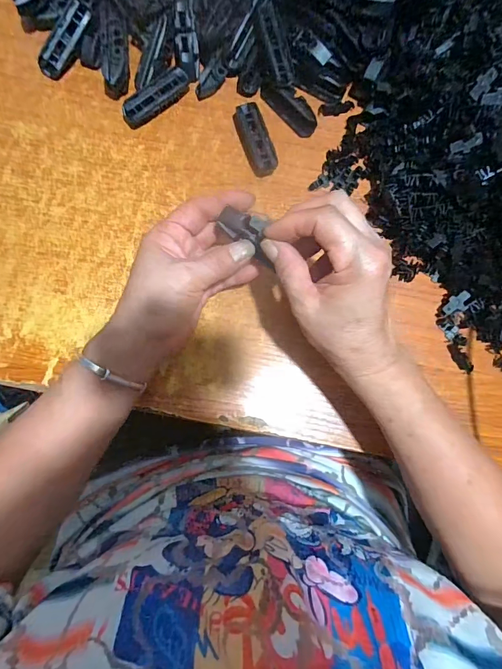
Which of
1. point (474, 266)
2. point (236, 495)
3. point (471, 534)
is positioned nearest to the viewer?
point (471, 534)

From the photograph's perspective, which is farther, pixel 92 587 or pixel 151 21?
pixel 151 21

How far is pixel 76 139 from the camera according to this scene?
1.251ft

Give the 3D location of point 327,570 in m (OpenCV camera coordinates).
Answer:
(0.047, 0.147, 0.237)

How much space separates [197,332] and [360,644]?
0.255 m

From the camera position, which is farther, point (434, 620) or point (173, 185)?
point (173, 185)

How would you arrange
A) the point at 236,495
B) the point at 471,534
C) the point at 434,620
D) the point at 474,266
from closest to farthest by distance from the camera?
the point at 434,620 → the point at 471,534 → the point at 236,495 → the point at 474,266

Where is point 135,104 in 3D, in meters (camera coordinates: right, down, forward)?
(-0.112, -0.223, 0.368)

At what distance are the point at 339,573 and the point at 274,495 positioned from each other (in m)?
0.116

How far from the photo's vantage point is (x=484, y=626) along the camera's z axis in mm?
216

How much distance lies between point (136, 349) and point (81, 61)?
0.316 meters

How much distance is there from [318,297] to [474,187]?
0.192m

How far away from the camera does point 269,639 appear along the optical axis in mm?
193

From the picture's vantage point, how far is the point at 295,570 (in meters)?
0.225

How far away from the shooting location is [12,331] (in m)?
0.355

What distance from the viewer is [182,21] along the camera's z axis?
36.5 cm

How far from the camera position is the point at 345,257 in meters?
0.240

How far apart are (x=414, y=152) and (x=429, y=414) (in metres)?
0.241

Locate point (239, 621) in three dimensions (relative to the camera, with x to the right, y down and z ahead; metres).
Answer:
(-0.006, 0.154, 0.204)

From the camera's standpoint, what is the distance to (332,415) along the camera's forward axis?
1.177 ft

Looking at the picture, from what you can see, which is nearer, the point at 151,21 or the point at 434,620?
the point at 434,620

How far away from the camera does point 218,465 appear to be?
39.0cm

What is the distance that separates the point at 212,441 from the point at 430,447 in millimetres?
251
